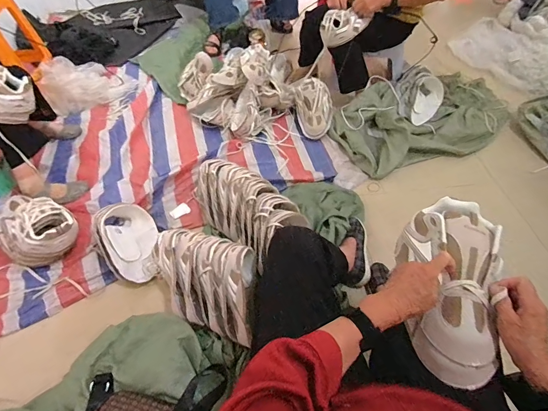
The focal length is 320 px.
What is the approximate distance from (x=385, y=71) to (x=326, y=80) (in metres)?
0.406

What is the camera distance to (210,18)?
2082mm

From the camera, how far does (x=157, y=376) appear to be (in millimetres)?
829

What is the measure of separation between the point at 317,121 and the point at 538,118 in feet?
3.182

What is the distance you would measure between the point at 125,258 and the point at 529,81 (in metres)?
2.079

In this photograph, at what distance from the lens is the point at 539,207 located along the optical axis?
3.933 ft

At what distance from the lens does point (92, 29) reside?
89.31 inches

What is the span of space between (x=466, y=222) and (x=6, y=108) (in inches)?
53.31

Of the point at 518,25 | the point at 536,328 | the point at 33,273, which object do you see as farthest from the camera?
the point at 518,25

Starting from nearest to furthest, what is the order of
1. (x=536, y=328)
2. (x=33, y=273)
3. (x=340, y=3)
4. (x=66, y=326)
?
(x=536, y=328)
(x=66, y=326)
(x=33, y=273)
(x=340, y=3)

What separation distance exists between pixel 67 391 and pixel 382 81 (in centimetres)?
165.7

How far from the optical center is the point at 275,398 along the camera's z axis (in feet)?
1.177

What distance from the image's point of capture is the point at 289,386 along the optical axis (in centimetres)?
36.7

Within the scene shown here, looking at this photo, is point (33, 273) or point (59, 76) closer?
point (33, 273)

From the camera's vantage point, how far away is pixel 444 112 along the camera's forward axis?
5.119ft

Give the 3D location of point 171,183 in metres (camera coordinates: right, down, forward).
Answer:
(-0.403, -0.087, 1.277)

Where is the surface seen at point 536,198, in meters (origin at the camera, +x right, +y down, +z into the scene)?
(0.984, -0.026, 1.217)

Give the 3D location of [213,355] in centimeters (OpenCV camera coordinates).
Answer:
(-16.2, 40.2, 87.1)

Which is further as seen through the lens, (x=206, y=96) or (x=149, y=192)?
(x=206, y=96)

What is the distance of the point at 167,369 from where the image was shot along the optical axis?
0.828 m

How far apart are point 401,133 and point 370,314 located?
1062 mm

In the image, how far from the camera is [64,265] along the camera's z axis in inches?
42.59
